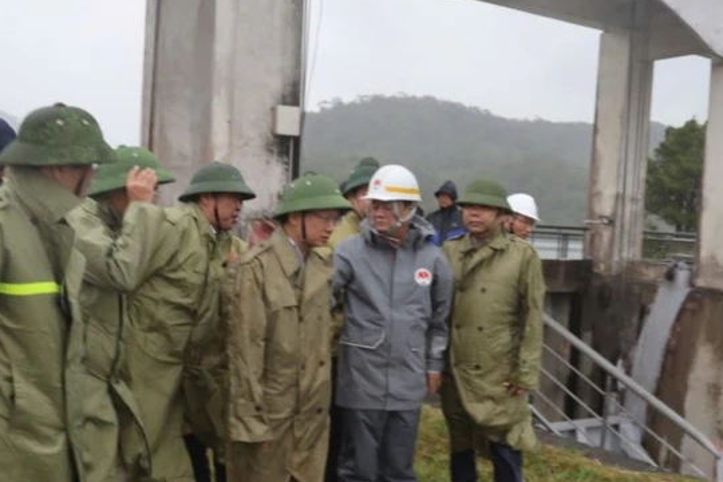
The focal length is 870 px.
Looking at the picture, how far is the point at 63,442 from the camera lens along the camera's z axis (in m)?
2.32

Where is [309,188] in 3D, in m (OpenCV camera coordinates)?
(-0.20, -0.20, 3.47)

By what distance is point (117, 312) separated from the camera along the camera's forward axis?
3056 mm

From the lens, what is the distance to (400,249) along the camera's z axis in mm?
3856

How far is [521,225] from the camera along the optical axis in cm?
506

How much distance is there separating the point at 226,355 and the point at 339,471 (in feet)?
2.45

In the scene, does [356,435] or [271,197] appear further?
[271,197]

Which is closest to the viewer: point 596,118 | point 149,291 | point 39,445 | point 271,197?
point 39,445

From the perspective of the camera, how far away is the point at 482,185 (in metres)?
4.24

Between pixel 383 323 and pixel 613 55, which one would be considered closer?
pixel 383 323

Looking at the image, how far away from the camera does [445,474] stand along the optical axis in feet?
16.6

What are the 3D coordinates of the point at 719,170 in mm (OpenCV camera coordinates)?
(4944, -974, 11709)

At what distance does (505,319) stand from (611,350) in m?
9.33

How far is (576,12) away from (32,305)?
39.8ft

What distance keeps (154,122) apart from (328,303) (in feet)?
19.6

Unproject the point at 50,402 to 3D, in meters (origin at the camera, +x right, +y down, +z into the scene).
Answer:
(-0.80, 0.42, 2.31)

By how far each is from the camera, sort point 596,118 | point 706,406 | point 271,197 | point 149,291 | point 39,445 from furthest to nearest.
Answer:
point 596,118, point 706,406, point 271,197, point 149,291, point 39,445

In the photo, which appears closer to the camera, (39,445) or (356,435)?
(39,445)

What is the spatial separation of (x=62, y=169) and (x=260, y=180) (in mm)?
4818

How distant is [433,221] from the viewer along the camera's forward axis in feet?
21.4

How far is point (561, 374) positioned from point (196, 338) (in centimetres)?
1013

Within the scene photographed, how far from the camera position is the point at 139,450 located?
10.2 feet

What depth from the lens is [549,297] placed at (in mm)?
13446
